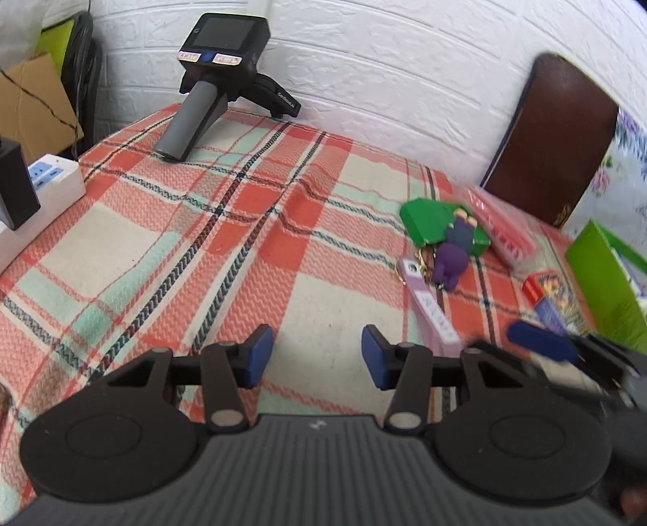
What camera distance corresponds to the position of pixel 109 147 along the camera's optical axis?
0.838 feet

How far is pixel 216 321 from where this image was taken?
6.26 inches

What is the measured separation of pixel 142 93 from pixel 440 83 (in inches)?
18.65

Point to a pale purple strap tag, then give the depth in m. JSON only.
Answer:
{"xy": [431, 308], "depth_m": 0.186}

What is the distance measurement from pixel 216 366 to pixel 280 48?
1.339 feet

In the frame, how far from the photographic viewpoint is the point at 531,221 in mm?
357

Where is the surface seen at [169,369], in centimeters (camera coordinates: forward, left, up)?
(7.7, 4.2, -3.2)

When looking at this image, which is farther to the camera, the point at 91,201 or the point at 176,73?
the point at 176,73

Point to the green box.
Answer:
[607,279]

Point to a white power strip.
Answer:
(49, 182)

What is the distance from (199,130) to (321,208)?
0.154 metres

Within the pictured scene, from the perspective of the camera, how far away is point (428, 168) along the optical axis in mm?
380

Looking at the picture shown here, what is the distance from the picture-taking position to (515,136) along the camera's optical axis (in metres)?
0.326

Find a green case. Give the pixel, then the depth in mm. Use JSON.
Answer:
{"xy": [425, 220], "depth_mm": 250}

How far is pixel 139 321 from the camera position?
5.86 inches

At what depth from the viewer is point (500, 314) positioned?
213 mm

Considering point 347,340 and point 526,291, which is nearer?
point 347,340

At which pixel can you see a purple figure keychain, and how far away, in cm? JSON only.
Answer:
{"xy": [453, 253], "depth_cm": 21.6}

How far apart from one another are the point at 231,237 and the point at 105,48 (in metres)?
0.499

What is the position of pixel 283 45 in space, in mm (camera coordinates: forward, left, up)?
(331, 43, 292)

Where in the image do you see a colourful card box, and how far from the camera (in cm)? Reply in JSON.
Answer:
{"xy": [552, 302], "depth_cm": 21.4}

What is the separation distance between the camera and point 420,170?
0.368m

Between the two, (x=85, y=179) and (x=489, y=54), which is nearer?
(x=85, y=179)
